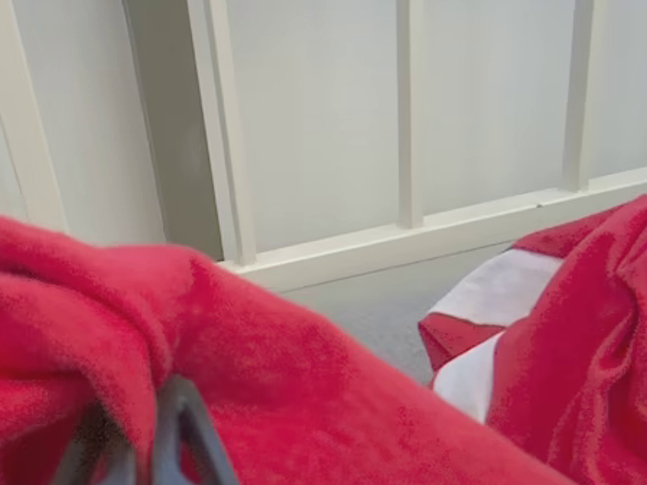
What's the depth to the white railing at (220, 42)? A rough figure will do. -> Somewhere near 27 in.
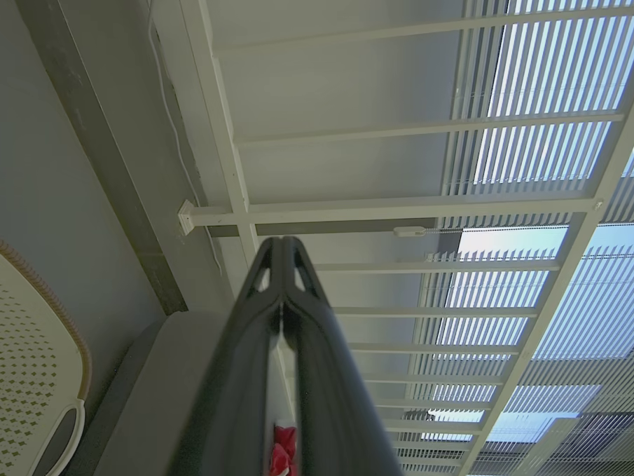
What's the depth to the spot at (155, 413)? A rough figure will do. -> Somewhere near 21 in.
